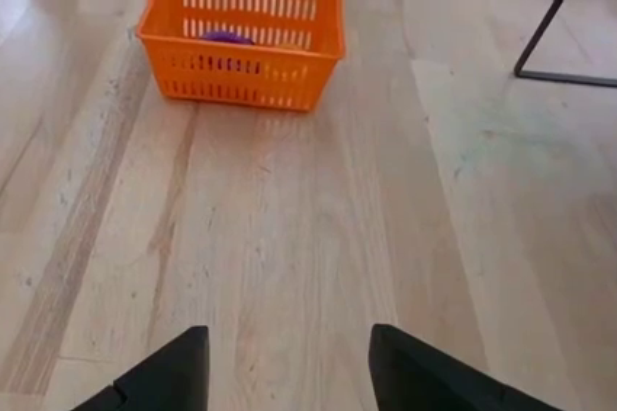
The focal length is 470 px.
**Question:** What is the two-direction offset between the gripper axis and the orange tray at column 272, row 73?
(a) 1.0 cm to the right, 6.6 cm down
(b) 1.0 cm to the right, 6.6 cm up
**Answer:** (b) 1.0 cm to the right, 6.6 cm up

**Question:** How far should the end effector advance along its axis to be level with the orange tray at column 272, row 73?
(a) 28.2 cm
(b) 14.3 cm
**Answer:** (a) 28.2 cm

